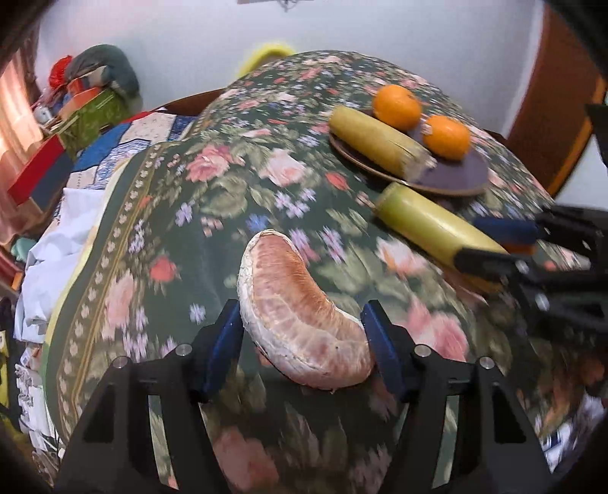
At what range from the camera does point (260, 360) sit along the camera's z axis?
0.333ft

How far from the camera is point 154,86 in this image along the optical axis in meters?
0.970

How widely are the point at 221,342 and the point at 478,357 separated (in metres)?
0.140

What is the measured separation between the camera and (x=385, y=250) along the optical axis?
151 mm

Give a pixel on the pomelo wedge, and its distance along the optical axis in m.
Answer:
(300, 315), 0.098 m

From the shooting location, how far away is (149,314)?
115 mm

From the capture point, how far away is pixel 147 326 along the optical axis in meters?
0.111

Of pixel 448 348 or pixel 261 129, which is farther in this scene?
pixel 261 129

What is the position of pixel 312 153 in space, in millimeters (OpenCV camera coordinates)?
(7, -88, 213)

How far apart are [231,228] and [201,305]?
5.5 cm

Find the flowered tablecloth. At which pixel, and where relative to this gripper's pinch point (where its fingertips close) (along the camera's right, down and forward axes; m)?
[213, 198], offset (-0.067, -0.070, 0.031)

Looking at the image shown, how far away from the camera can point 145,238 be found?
164mm

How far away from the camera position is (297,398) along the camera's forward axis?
0.091 metres

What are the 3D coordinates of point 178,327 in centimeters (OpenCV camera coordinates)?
(-7.0, 4.6, 11.1)

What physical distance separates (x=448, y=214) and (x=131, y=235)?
26.3cm

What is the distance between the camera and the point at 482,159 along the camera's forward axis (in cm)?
20.7

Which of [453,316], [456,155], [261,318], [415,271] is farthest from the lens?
[456,155]

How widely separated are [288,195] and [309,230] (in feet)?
0.122

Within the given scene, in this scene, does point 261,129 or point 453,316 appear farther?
point 261,129
